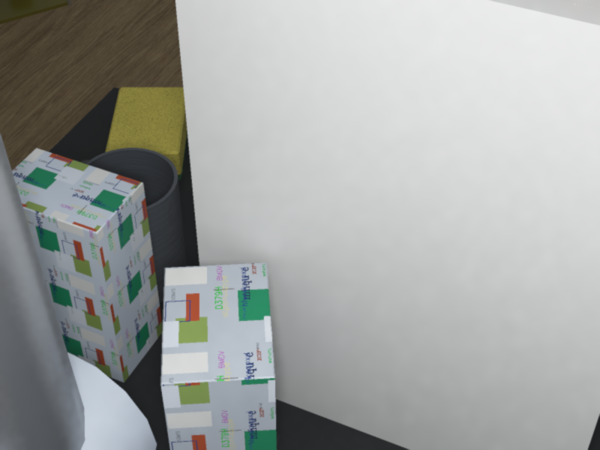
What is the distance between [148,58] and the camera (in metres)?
2.461

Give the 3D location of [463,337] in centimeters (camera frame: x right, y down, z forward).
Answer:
(10.8, 7.4, 66.7)

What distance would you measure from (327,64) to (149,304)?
12.67 inches

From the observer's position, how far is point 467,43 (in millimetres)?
525

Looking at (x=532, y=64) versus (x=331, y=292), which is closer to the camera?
(x=532, y=64)

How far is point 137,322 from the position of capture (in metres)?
0.808

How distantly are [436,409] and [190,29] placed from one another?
1.063ft

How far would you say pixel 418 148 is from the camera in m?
0.583

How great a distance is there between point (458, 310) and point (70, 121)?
5.767ft

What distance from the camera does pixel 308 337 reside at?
740 mm

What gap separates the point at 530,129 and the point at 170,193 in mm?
365

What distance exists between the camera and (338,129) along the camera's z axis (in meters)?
0.600

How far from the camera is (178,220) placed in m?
0.855

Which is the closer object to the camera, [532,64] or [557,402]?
[532,64]

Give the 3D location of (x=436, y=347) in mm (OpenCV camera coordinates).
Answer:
(93, 83, 685)

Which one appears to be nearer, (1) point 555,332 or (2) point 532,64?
(2) point 532,64

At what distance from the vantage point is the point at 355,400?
76.3 centimetres
